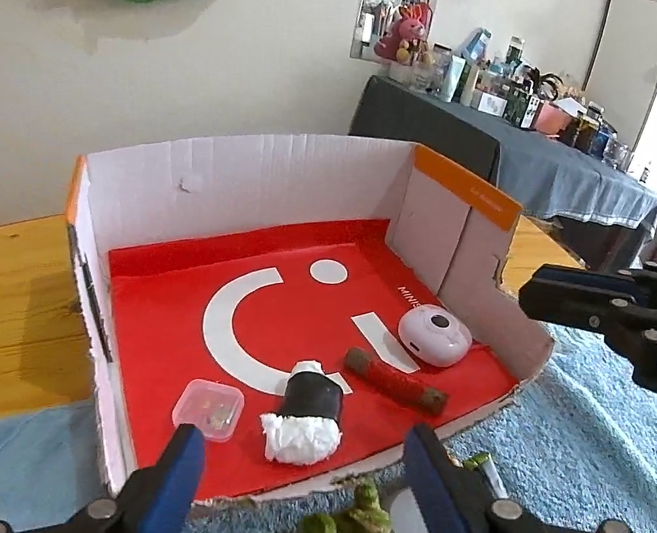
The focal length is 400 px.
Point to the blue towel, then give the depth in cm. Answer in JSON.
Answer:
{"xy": [597, 431], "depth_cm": 24.5}

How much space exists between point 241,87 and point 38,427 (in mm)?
1201

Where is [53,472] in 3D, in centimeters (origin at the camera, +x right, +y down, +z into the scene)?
(-15.3, 11.0, 16.3)

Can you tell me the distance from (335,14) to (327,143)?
1.089m

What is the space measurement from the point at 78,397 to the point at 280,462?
13.8 centimetres

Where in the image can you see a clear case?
[210, 409]

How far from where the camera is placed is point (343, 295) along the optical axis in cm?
32.3

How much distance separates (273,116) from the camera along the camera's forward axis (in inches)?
50.01

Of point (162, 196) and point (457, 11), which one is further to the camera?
point (457, 11)

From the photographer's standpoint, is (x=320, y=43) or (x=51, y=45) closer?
(x=51, y=45)

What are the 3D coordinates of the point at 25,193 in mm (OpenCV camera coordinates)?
(-977, -277, 1029)

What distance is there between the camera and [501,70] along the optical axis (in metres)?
1.332

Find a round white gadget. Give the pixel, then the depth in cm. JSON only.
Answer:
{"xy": [435, 336], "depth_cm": 26.8}

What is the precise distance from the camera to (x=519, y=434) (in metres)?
0.237

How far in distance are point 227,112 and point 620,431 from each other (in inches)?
50.17

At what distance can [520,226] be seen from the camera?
55.8cm

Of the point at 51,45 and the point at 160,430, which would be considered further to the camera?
the point at 51,45

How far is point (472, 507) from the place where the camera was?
7.2 centimetres

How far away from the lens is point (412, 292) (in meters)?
0.341

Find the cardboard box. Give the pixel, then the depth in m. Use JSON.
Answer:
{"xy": [251, 176], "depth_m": 0.311}

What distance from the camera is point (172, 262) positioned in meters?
0.314

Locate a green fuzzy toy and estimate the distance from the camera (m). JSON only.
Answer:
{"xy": [349, 529], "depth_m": 0.156}
